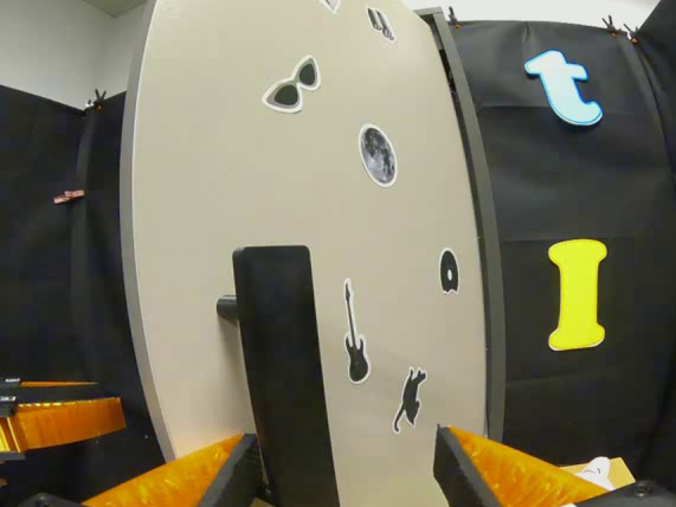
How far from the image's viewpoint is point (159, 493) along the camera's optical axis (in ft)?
0.282

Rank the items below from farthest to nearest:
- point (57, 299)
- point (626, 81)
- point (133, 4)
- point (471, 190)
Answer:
point (133, 4) → point (57, 299) → point (626, 81) → point (471, 190)

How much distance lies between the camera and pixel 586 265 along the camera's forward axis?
81.8 cm

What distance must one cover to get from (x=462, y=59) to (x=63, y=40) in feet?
5.222

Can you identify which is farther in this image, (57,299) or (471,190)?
(57,299)

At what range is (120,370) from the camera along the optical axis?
40.83 inches

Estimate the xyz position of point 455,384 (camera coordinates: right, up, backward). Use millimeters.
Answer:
(105, -132, -308)

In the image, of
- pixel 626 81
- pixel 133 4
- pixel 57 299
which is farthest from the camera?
pixel 133 4

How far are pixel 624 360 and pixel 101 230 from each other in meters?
1.664

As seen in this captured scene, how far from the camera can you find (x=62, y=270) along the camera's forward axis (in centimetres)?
102.1

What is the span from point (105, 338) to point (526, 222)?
1308 mm

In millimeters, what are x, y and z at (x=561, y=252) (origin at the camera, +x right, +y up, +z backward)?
(562, 6, -833)

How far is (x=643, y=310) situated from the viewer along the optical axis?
774mm

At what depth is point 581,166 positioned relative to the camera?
81.4cm

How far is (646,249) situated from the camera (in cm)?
77.1

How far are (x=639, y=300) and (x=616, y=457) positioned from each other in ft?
1.893

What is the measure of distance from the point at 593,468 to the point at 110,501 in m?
0.883

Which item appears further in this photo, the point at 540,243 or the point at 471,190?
the point at 540,243

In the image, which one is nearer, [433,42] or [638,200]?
[433,42]

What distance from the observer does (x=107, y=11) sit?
124.9cm

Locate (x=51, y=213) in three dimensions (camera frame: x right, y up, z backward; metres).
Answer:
(-0.967, 0.163, -1.008)

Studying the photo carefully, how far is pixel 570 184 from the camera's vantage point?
0.824 m

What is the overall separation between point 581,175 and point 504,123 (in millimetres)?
253
